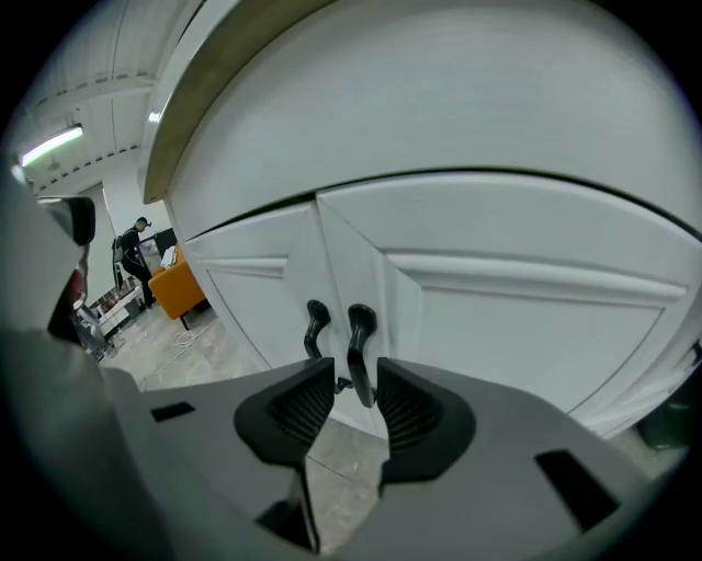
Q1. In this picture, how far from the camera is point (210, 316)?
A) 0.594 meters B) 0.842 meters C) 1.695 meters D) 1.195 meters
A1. D

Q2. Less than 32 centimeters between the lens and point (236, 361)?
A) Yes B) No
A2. B

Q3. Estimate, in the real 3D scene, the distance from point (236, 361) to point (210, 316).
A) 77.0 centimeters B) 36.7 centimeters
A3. A

